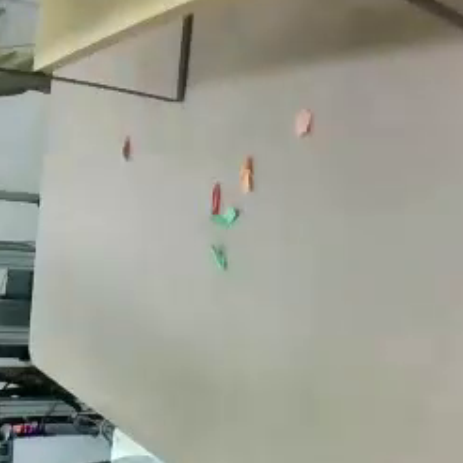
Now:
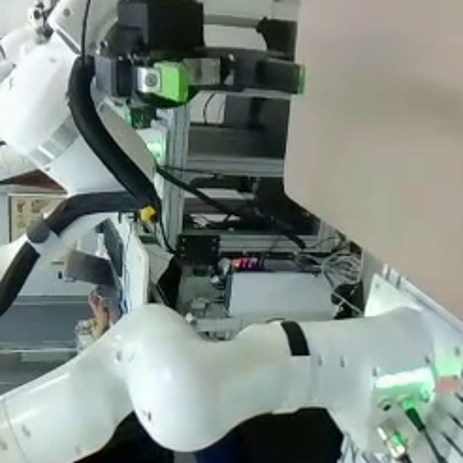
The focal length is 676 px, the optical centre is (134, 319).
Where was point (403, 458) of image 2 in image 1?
out of view
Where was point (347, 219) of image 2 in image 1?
[75, 381]
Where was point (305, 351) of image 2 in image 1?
out of view
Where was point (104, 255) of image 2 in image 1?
out of view
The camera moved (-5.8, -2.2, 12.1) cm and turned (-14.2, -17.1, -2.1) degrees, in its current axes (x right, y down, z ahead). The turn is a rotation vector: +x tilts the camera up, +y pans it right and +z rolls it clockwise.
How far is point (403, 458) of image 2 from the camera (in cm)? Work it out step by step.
Same point in image 1: out of view, so can't triangulate
Estimated depth ~ 78.7 cm
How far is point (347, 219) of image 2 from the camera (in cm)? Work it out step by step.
Same point in image 1: (75, 381)
Lens distortion: too large to triangulate
Estimated depth ~ 75.9 cm
